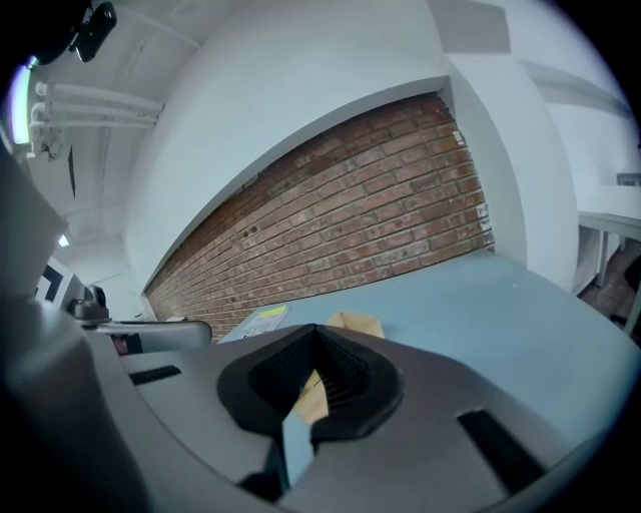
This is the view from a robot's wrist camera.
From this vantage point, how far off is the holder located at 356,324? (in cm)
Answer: I'd say 34.7 cm.
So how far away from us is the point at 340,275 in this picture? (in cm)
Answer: Looks like 68.6 cm.
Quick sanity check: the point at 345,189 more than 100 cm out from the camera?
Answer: No.
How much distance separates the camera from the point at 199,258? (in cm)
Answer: Roughly 102.1 cm.
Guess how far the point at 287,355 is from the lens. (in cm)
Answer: Its depth is about 7.5 cm.
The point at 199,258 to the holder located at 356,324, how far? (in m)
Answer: They're about 1.241 m apart.
